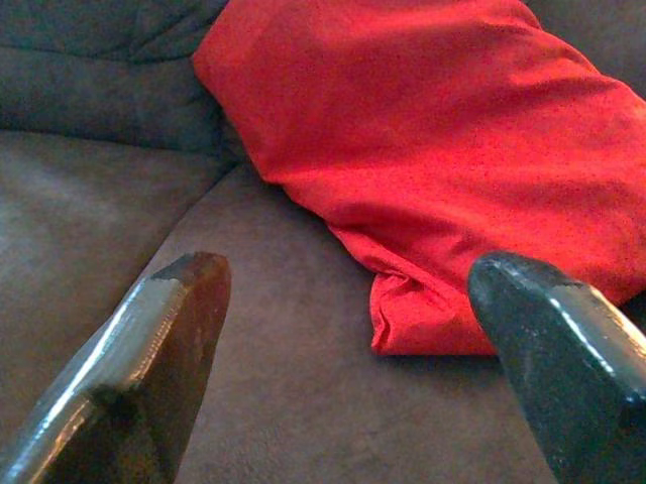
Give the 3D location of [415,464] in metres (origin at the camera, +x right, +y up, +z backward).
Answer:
(0.059, -0.149, -0.274)

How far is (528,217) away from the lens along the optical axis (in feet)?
1.124

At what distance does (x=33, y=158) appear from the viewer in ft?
1.755

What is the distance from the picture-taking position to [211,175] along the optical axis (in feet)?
1.841

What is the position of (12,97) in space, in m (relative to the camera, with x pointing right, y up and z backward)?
(-0.469, 0.219, -0.601)

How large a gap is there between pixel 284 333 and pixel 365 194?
0.155 metres

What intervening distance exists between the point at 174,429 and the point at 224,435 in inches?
9.56

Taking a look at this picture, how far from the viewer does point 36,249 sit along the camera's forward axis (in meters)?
0.394

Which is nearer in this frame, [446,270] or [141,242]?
[446,270]

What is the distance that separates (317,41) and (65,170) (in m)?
0.355

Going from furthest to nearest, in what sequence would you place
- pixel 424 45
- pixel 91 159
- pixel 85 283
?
pixel 91 159 > pixel 424 45 > pixel 85 283

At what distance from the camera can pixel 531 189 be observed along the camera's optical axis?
1.162 feet

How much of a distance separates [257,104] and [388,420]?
1.250ft

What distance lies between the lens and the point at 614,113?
1.264ft

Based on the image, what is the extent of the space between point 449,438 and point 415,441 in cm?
2.4

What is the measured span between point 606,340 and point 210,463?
0.280m

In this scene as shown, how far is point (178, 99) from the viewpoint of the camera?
0.585m

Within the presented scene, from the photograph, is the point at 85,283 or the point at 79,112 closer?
the point at 85,283

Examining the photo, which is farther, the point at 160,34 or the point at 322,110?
the point at 160,34

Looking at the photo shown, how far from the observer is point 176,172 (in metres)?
0.550

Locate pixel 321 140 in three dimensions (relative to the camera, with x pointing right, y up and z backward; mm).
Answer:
(-7, 118, -464)

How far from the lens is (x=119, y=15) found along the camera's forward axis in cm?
56.5

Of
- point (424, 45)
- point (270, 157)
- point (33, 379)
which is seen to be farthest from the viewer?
point (270, 157)
